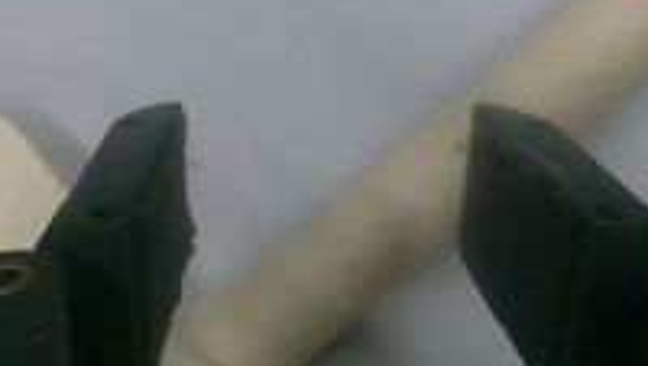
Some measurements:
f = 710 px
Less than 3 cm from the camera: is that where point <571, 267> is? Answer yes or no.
no

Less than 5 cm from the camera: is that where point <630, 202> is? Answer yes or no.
no

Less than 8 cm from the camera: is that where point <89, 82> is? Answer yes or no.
no

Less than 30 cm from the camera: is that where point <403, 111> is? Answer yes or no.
yes

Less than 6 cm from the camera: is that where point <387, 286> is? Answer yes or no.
no

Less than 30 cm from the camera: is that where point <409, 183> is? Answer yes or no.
yes

